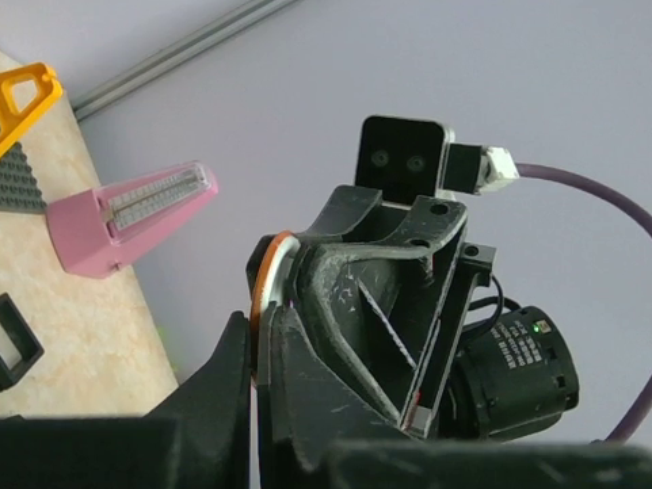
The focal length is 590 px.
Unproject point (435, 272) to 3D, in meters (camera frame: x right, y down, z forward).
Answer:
(0.042, 0.011, 0.234)

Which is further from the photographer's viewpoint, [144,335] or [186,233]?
[186,233]

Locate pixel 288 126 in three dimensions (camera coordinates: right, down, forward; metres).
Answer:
(-0.062, -0.186, 0.926)

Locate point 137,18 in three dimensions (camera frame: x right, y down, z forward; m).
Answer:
(-0.281, -0.338, 0.846)

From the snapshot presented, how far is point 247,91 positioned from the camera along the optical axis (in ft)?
3.084

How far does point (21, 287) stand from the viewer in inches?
22.70

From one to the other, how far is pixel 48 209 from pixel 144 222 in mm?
121

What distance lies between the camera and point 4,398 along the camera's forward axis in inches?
19.11

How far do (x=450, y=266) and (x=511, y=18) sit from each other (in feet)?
2.578

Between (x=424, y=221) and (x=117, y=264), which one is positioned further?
(x=117, y=264)

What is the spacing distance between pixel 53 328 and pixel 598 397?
2.325 feet

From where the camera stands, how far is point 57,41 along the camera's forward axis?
0.808m

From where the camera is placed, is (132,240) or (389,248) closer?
(389,248)

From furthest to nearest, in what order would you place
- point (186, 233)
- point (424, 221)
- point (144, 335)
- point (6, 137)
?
point (186, 233)
point (144, 335)
point (6, 137)
point (424, 221)

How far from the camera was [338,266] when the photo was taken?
167 mm

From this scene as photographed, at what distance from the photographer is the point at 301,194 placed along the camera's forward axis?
0.911m

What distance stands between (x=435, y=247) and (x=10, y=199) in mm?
554

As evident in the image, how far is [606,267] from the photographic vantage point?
0.850 m

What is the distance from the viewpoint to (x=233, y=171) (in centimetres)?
92.8

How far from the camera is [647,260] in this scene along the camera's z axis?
2.771 feet

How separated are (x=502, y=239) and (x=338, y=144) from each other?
10.99 inches

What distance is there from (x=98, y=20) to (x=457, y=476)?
2.980 ft

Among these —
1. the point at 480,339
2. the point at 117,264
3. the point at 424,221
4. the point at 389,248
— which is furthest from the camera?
the point at 117,264
